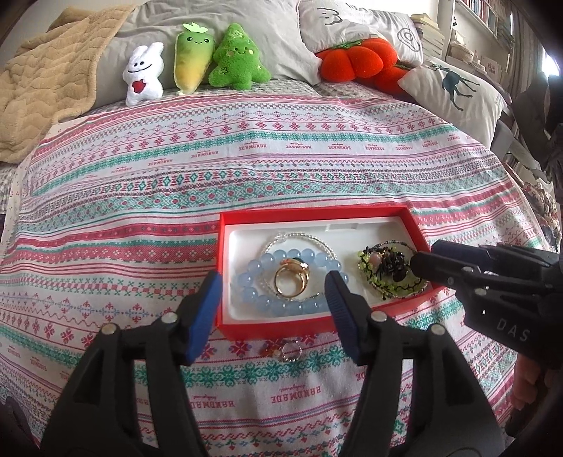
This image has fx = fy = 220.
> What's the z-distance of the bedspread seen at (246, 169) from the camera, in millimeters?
268
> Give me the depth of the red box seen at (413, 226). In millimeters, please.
176
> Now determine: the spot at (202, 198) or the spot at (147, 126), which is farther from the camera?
spot at (147, 126)
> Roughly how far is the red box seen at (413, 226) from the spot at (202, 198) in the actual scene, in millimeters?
224
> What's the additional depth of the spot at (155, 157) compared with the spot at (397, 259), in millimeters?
137
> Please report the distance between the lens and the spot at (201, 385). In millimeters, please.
128
